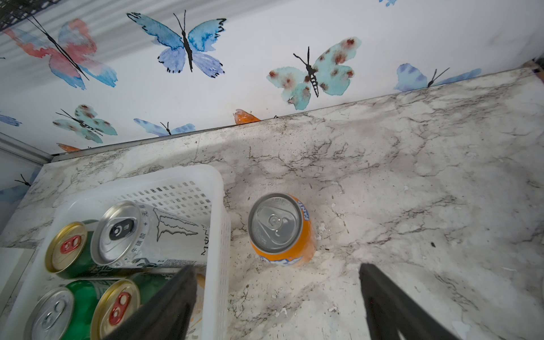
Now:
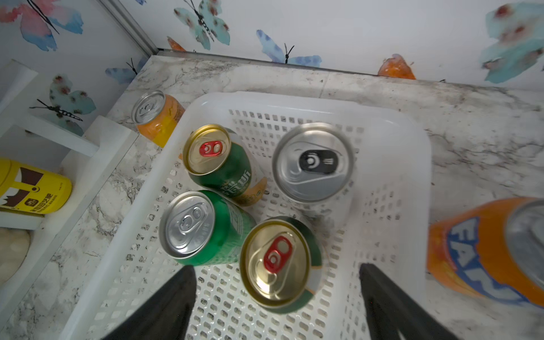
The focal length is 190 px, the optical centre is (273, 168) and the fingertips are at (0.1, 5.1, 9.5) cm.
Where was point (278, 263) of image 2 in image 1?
[119, 314]
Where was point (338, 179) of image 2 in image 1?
[132, 236]
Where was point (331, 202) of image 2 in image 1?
[132, 254]
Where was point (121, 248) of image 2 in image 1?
out of view
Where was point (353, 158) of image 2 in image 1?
[142, 218]
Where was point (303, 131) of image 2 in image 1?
[115, 210]
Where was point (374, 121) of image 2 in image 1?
[191, 175]
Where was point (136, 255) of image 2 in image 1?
out of view
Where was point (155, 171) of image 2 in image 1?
[26, 284]
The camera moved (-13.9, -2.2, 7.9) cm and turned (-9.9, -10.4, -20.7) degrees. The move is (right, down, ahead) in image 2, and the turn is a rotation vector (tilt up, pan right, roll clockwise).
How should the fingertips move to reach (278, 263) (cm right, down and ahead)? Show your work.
Same point in image 1: (119, 314)
Lens distortion: small
Without the rotation = (119, 314) rotated by (9.9, 10.4, 20.7) degrees = (151, 210)
Shift in x = 151 - 278 = -127 px
Pixels from centre = 151 - 273 = -122 px
Depth = (focal length · move right - pixels from centre · move ahead) / shift = (190 · (-13.9) - (-122) · 7.9) / (-127) = (-2641 - (-963.8)) / (-127) = -1677.2 / (-127) = 13.2 cm
Right of the camera ≈ 0.4 cm
Down from the camera ≈ 6.1 cm
Offset = (right, down, depth) - fingertips = (0.4, 6.1, 13.2) - (0.1, 5.1, 9.5) = (0.3, 1.0, 3.7) cm
Between the fingers? no
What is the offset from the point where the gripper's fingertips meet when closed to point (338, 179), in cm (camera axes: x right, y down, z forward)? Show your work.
Same point in image 1: (132, 236)
Lens distortion: small
Without the rotation = (132, 236) rotated by (9.9, 10.4, 20.7) degrees = (174, 155)
Shift in x = 174 - 338 = -164 px
Pixels from centre = 174 - 273 = -99 px
Depth = (focal length · move right - pixels from centre · move ahead) / shift = (190 · (-13.9) - (-99) · 7.9) / (-164) = (-2641 - (-782.1)) / (-164) = -1858.9 / (-164) = 11.3 cm
Right of the camera = (x - centre x) · depth / focal length = (338 - 273) · 11.3 / 190 = 3.9 cm
Down from the camera = (y - centre y) · depth / focal length = (179 - 168) · 11.3 / 190 = 0.7 cm
Offset = (right, down, depth) - fingertips = (3.9, 0.7, 11.3) - (0.1, 5.1, 9.5) = (3.8, -4.4, 1.8) cm
Between the fingers? no
